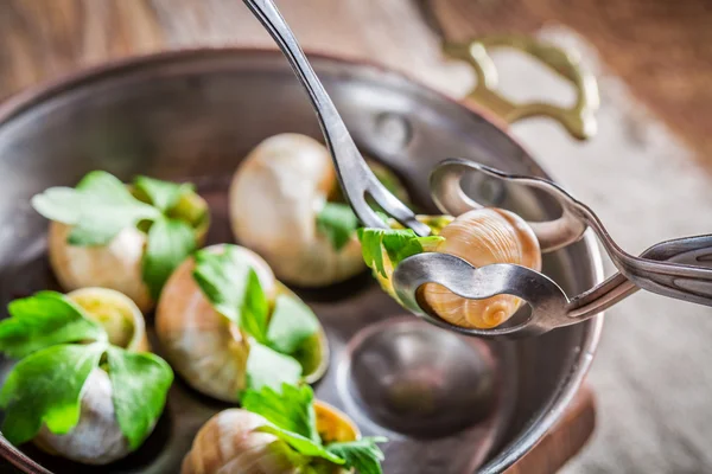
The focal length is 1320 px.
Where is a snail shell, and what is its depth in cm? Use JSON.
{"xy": [97, 385], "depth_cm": 29.9}
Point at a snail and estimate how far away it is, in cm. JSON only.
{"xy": [296, 210], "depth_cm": 34.4}
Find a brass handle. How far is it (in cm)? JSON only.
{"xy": [548, 58], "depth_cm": 37.1}
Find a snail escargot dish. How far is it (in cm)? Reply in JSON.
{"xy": [464, 244], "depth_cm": 27.1}
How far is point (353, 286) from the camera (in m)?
0.36
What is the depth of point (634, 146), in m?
0.46
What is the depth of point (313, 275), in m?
0.35
